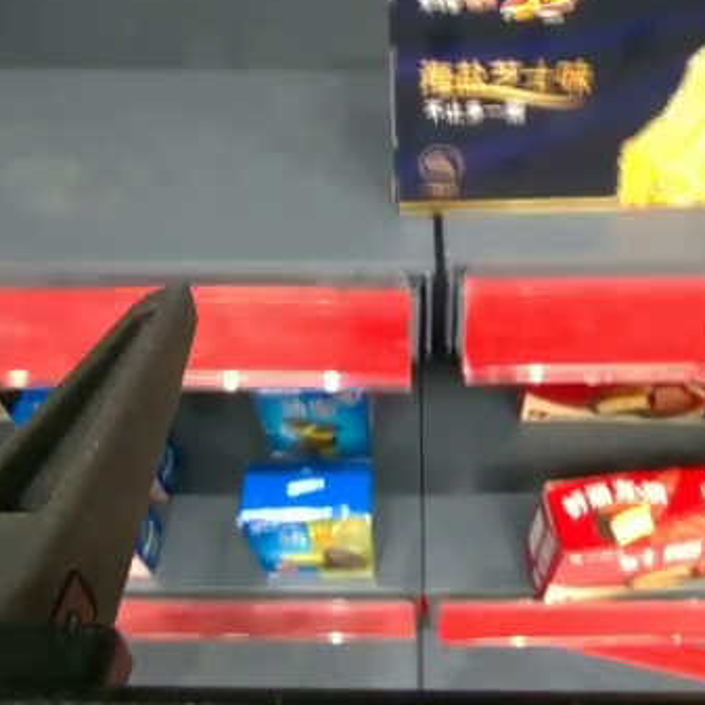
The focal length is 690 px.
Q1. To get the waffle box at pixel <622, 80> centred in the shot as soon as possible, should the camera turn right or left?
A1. Right

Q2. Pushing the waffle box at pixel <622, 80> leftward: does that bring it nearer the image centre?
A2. Yes

